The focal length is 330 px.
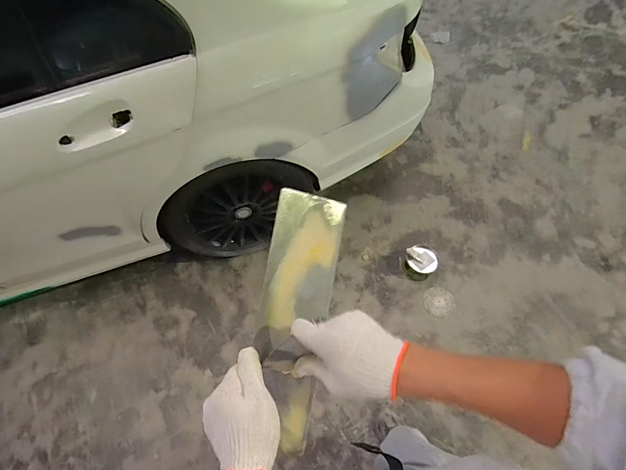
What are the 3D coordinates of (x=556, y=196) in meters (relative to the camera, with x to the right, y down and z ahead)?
(1.255, -0.199, 1.782)

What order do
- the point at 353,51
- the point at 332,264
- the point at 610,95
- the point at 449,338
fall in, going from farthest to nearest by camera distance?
the point at 610,95 → the point at 449,338 → the point at 353,51 → the point at 332,264

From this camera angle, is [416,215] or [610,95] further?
[610,95]

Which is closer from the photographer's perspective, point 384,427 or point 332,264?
point 332,264

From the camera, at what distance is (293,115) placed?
3.716ft

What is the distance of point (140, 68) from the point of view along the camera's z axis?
877mm

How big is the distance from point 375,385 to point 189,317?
4.413 ft

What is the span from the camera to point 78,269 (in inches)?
51.05

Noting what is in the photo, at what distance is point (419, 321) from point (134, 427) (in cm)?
127.5

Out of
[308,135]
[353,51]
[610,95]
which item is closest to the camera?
[353,51]

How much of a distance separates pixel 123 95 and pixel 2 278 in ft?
3.09

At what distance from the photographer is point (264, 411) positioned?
0.35 metres

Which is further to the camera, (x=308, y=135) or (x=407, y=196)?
(x=407, y=196)

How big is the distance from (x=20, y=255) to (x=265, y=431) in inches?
52.73

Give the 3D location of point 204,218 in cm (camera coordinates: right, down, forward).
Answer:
(-45.9, -7.0, 136.7)

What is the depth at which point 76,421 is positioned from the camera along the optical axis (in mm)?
1282

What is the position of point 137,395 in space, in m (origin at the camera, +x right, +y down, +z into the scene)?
(-0.743, 0.677, 1.342)

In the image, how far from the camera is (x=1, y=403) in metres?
1.31

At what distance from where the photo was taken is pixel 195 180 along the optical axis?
3.826 ft

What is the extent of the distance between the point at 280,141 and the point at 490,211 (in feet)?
4.02

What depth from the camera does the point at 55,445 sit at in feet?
4.07

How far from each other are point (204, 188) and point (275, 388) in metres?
0.95

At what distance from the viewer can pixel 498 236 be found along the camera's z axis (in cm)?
168.7
